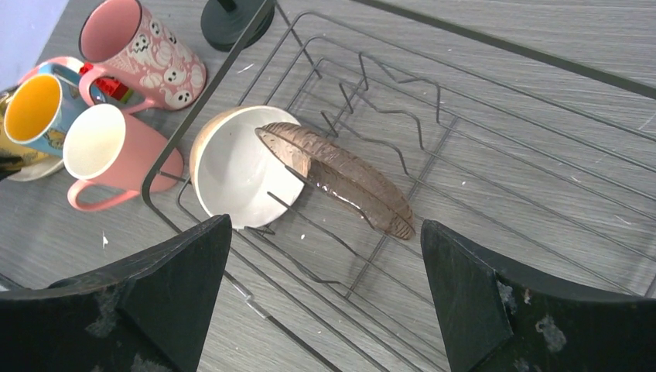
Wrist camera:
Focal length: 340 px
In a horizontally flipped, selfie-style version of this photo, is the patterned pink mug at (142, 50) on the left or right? right
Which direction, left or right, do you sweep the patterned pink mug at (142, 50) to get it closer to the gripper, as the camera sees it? right
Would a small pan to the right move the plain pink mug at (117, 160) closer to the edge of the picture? yes
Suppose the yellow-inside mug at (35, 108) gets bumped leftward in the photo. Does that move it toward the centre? no
